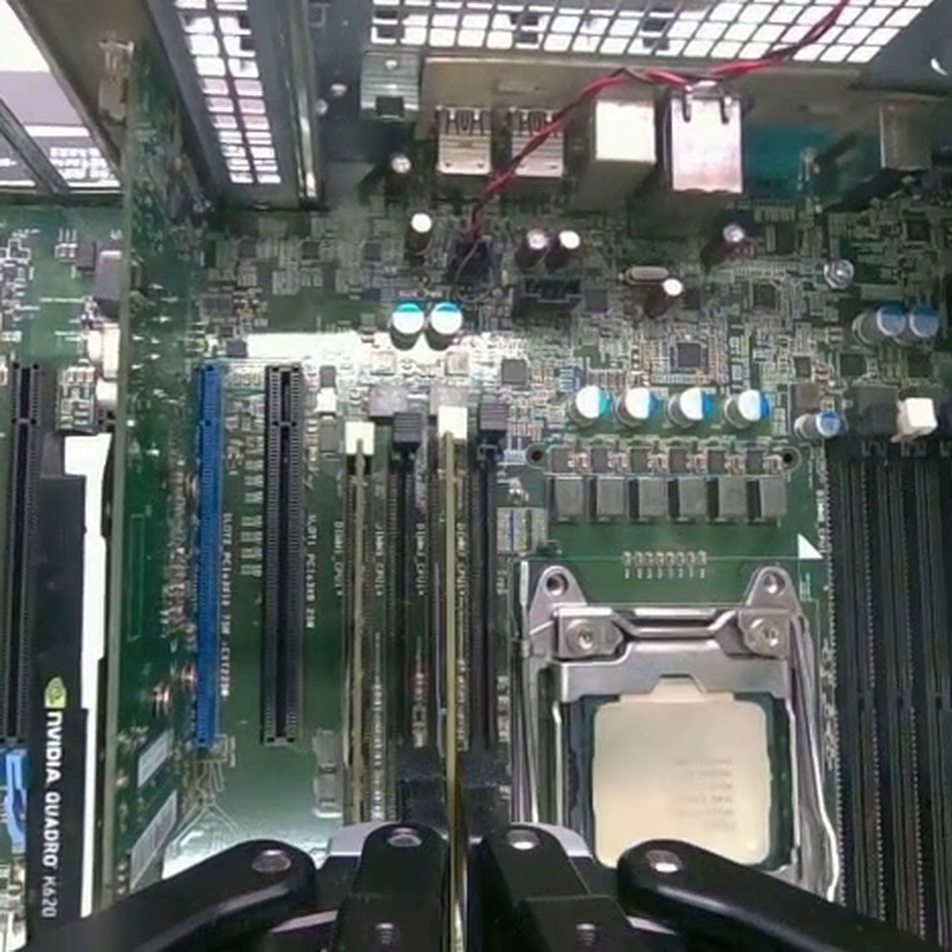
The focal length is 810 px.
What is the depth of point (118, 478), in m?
0.13
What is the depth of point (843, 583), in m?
0.20
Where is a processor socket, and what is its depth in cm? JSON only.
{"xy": [683, 772], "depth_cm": 19.2}
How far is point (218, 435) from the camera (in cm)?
19.6
